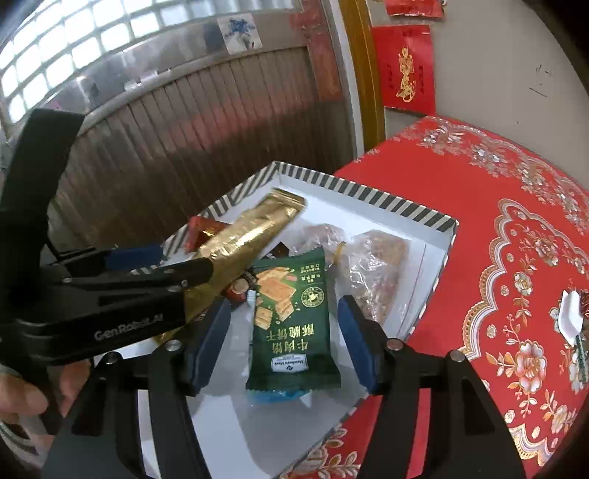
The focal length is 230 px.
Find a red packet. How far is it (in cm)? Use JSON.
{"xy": [397, 79], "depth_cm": 43.8}
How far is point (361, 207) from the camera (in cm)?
21.5
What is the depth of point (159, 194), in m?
0.36
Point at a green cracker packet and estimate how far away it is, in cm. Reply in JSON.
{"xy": [291, 351], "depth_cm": 11.7}
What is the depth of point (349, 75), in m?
0.47
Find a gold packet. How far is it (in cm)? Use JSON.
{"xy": [232, 251], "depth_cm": 17.4}
